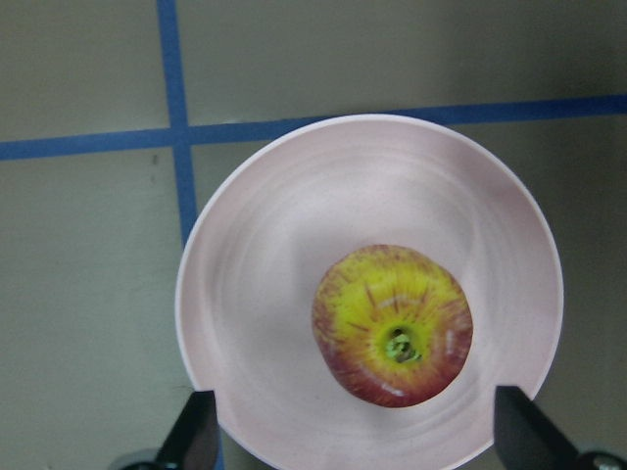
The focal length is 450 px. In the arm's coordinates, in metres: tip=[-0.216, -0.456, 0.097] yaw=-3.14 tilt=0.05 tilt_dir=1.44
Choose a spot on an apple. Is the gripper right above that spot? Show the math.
Apple: at (393, 320)
Going straight down, the gripper lands at: (346, 365)
Error right in the image: about 0.019 m
Error up in the image: about 0.018 m
Image right, in the arm's axes = (cos(yaw), sin(yaw)) = (cos(-3.14), sin(-3.14)) = (-1.000, -0.002)
Image up, in the arm's axes = (-sin(yaw), cos(yaw)) = (0.002, -1.000)
Move = error right * image right + error up * image up = 0.019 * (-1.000, -0.002) + 0.018 * (0.002, -1.000) = (-0.019, -0.018) m
New position = tip + move = (-0.216, -0.456) + (-0.019, -0.018) = (-0.235, -0.474) m
Distance to move = sqrt((-0.019)^2 + (-0.018)^2) = 0.026 m
Lined up (within 0.02 m)? 0.026 >= 0.02, so no
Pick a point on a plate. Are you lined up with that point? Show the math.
Plate: at (347, 183)
Going straight down, the gripper lands at: (346, 365)
Error right in the image: about 0.004 m
Error up in the image: about 0.072 m
Image right, in the arm's axes = (cos(yaw), sin(yaw)) = (cos(-3.14), sin(-3.14)) = (-1.000, -0.002)
Image up, in the arm's axes = (-sin(yaw), cos(yaw)) = (0.002, -1.000)
Move = error right * image right + error up * image up = 0.004 * (-1.000, -0.002) + 0.072 * (0.002, -1.000) = (-0.004, -0.072) m
New position = tip + move = (-0.216, -0.456) + (-0.004, -0.072) = (-0.220, -0.528) m
Distance to move = sqrt((-0.004)^2 + (-0.072)^2) = 0.072 m
Lined up (within 0.02 m)? 0.072 >= 0.02, so no
